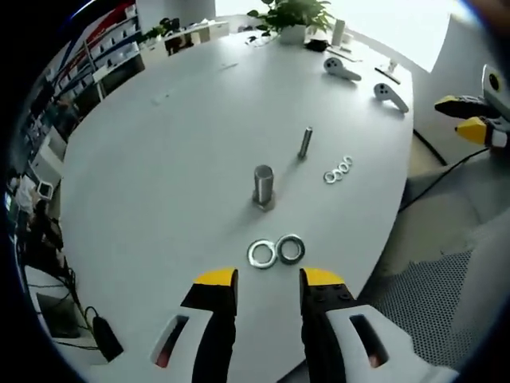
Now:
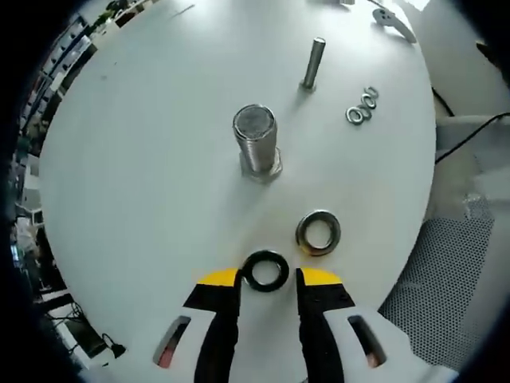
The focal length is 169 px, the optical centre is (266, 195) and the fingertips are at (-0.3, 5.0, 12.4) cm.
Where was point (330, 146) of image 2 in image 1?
[309, 196]
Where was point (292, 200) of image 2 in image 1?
[277, 226]
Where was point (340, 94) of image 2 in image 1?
[323, 162]
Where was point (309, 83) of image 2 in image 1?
[302, 154]
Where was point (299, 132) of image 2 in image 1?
[290, 185]
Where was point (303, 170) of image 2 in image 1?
[288, 208]
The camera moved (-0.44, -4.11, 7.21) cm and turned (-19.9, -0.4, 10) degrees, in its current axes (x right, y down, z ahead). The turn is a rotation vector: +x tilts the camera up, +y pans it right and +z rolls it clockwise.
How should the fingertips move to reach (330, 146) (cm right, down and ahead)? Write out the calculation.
Same point in image 1: (309, 196)
Lens distortion: too large to triangulate
Estimated depth ≈ 13.6 cm
Right of the camera ≈ 5.6 cm
Down from the camera ≈ -4.3 cm
From the fingertips = (right, down, depth) - fingertips = (5.6, -4.3, 13.6) - (-0.3, 5.0, 12.4) = (5.9, -9.3, 1.2) cm
Would closing now pinch that exact spot? no
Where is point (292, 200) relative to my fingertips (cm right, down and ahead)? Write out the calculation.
Same point in image 1: (277, 226)
Lens distortion: small
With the camera's turn undone = (277, 226) rotated by (19.9, 0.4, -10) degrees = (278, 164)
Parallax in y = 164 - 200 = -36 px
Pixels from centre = 164 - 195 = -31 px
Depth = (focal length · move down - pixels from centre · move ahead) / parallax = (169 · (-4.11) - (-31) · 7.21) / (-36) = (-694.59 - (-223.51)) / (-36) = -471.08 / (-36) = 13.1 cm
Right of the camera = (x - centre x) · depth / focal length = (292 - 266) · 13.1 / 169 = 2.0 cm
Down from the camera = (y - centre y) · depth / focal length = (200 - 195) · 13.1 / 169 = 0.4 cm
From the fingertips = (right, down, depth) - fingertips = (2.0, 0.4, 13.1) - (-0.3, 5.0, 12.4) = (2.3, -4.6, 0.7) cm
Would closing now pinch that exact spot? no
